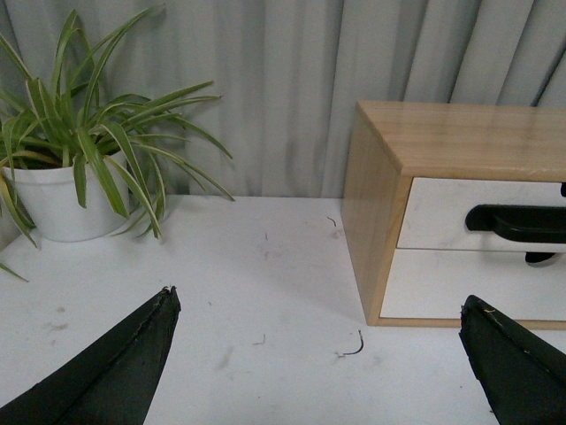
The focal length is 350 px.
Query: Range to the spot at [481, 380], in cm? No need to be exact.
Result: 9
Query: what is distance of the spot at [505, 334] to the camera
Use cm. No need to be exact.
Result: 8
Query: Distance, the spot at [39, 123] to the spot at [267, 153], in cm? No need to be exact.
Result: 35
